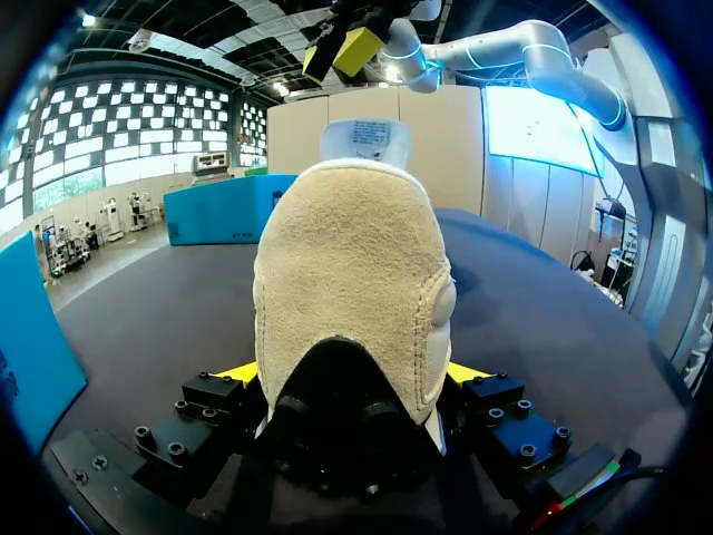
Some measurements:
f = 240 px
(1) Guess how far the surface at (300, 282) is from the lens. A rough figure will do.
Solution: 0.08 metres.
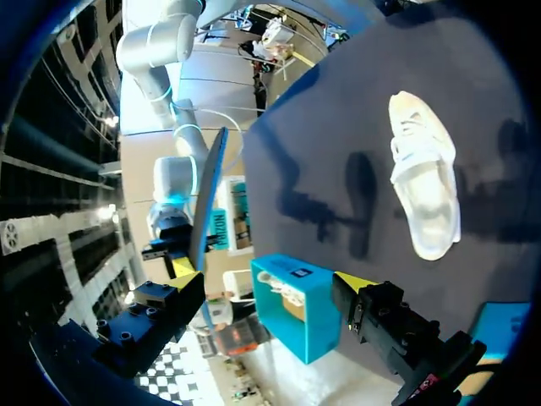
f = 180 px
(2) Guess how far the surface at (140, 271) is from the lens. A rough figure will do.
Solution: 5.53 metres.
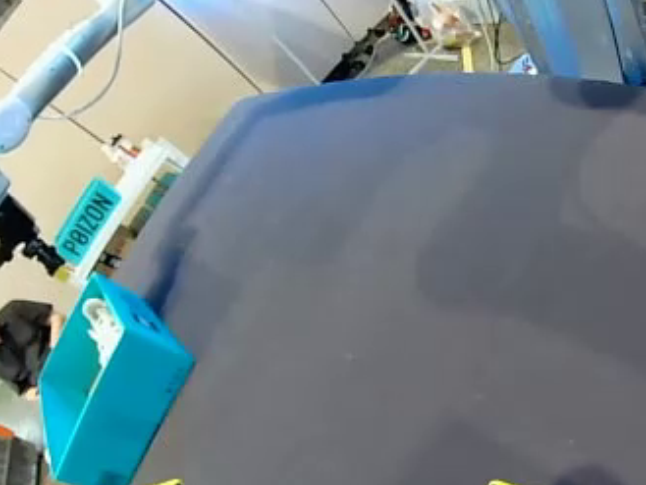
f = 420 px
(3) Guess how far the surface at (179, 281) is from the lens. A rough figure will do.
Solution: 0.82 metres.
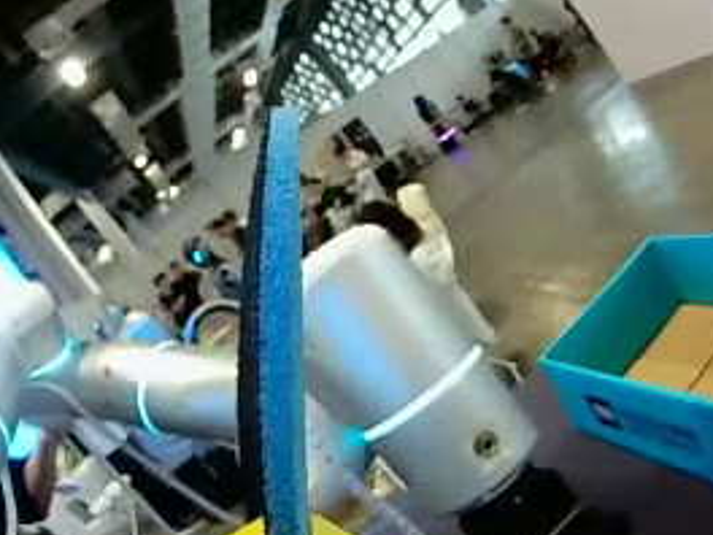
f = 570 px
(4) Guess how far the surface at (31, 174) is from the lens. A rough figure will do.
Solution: 6.19 metres.
